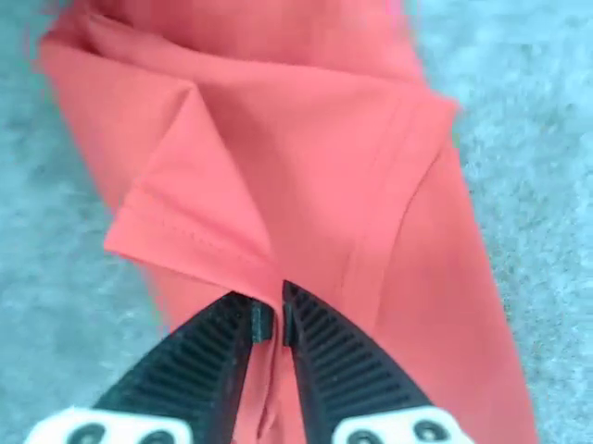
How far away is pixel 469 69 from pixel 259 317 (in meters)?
0.12

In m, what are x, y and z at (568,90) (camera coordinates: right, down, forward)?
(0.106, -0.050, 0.163)

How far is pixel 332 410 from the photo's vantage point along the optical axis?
3.17 inches

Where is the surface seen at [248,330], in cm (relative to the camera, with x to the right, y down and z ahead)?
(-1.2, 3.0, 11.4)

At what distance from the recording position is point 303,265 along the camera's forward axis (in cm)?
16.2

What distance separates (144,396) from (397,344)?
0.368ft

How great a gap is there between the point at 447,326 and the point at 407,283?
0.084ft

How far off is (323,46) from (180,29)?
0.05m

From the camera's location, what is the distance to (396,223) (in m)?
0.16

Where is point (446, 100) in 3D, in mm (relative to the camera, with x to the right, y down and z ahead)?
(58, -45, 160)

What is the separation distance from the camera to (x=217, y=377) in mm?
90

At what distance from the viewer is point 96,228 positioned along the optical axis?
0.17 meters

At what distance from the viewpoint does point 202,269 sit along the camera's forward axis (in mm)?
127

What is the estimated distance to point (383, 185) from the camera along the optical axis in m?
0.16

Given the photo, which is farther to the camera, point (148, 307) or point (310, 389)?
point (148, 307)

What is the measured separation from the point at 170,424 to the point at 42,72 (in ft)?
0.45

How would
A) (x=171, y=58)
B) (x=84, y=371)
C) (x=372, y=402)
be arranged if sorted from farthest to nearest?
(x=84, y=371) > (x=171, y=58) > (x=372, y=402)

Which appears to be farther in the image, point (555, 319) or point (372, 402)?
point (555, 319)

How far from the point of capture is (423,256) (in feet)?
0.54

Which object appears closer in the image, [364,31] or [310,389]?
[310,389]

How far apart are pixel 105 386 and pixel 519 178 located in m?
0.20

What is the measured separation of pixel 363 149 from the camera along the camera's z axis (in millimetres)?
158

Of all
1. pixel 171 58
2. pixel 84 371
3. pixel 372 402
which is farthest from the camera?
pixel 84 371
